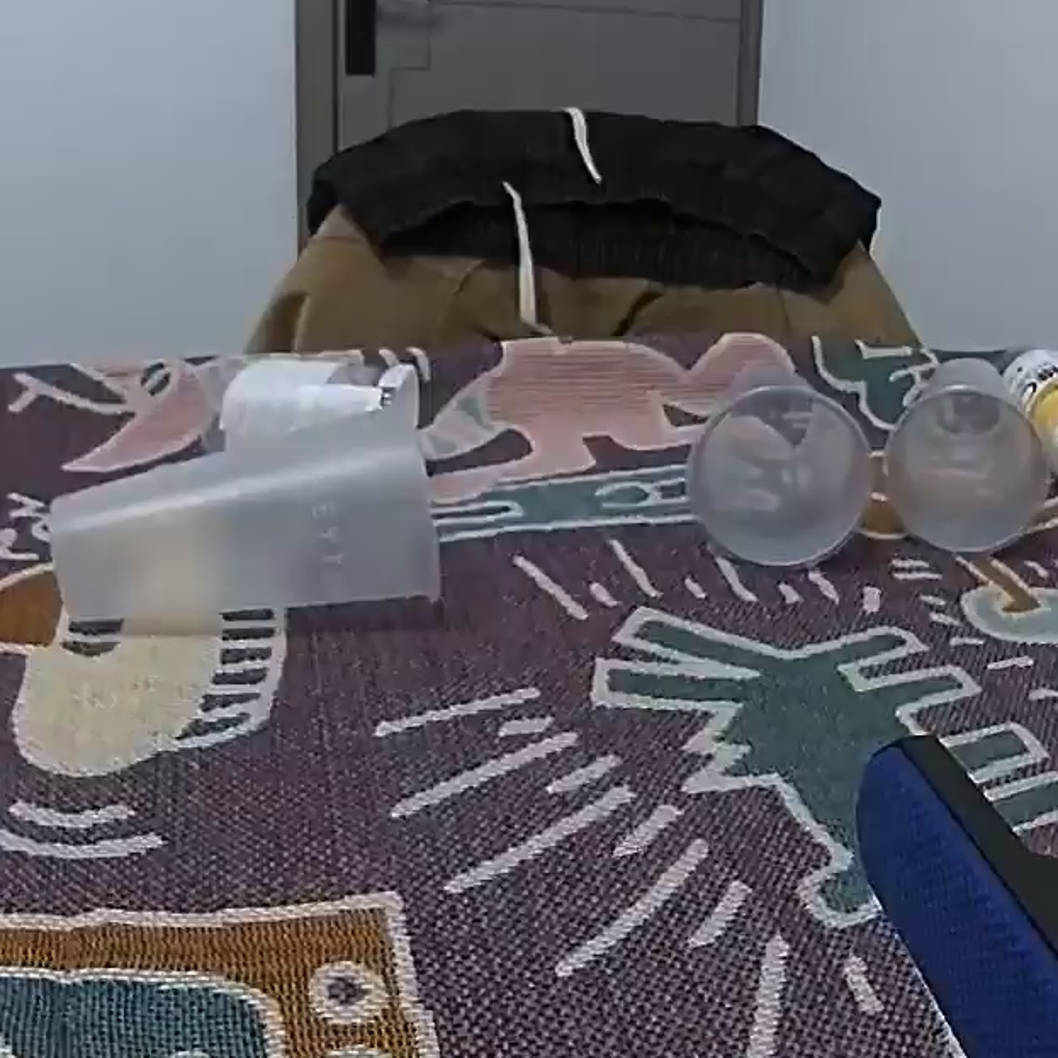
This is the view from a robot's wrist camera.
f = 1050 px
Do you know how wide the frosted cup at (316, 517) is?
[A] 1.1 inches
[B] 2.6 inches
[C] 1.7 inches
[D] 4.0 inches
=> [B] 2.6 inches
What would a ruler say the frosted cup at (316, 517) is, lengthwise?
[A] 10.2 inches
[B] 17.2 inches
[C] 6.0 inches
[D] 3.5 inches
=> [C] 6.0 inches
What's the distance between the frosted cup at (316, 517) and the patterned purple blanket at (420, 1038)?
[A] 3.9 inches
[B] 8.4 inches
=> [B] 8.4 inches
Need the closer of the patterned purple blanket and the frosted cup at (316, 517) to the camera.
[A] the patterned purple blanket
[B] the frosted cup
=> [A] the patterned purple blanket
